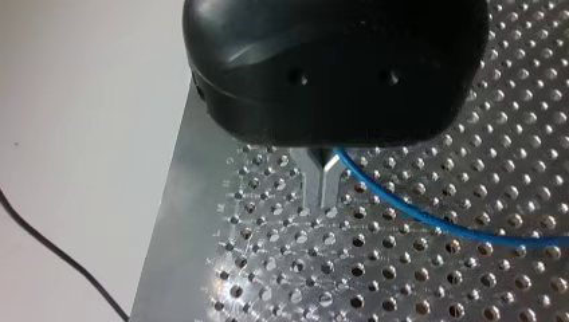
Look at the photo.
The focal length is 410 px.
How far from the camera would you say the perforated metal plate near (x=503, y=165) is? approx. 28.6 cm
